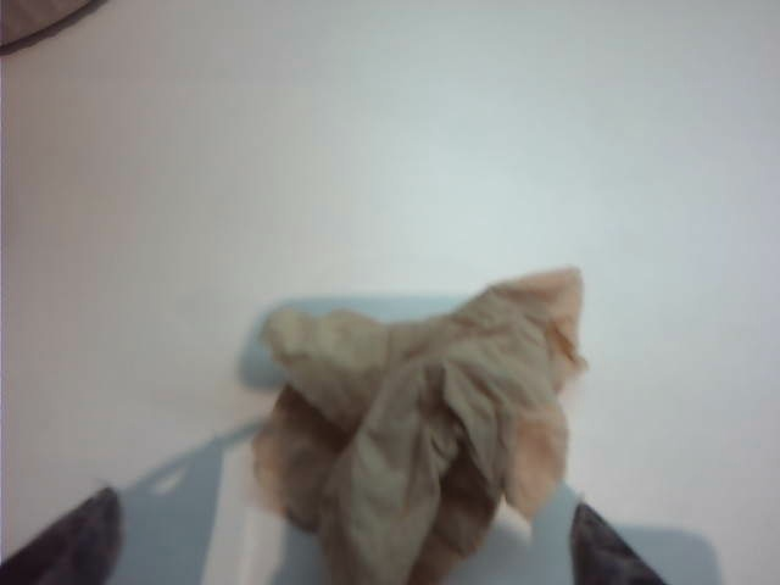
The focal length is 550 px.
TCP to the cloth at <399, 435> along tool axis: 0.017 meters
